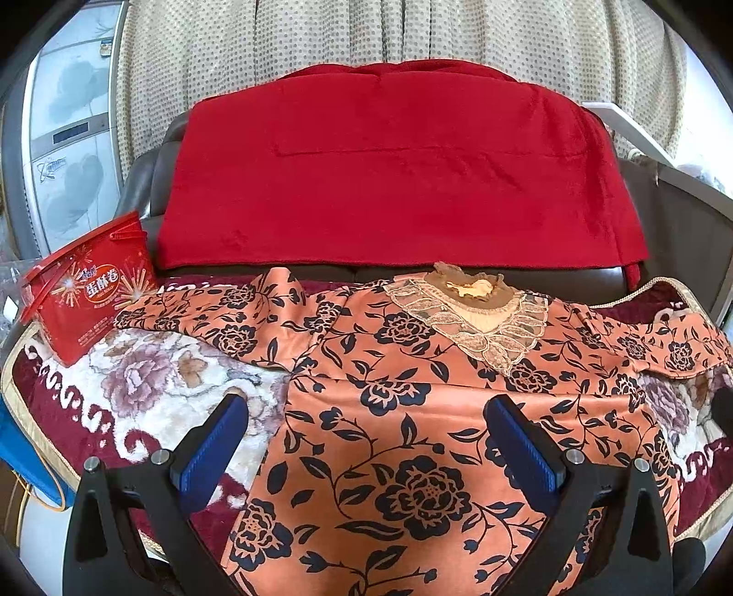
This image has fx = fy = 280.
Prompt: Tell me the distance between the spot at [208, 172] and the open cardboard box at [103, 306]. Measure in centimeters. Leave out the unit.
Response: No open cardboard box visible

Prompt: At what distance from the camera does the spot at [287, 483] appear (centimeters)? Leave out the unit.
Response: 20.2

Prompt: Locate a red throw with one point.
Response: [390, 174]

Prompt: If I'm looking through this camera, how far away is the spot at [166, 359] (centimeters)? Leave out the unit.
Response: 30.6

Prompt: At which pixel can you see a plush floral blanket, and how far away, in centimeters?
Response: [151, 390], 26.2 centimeters

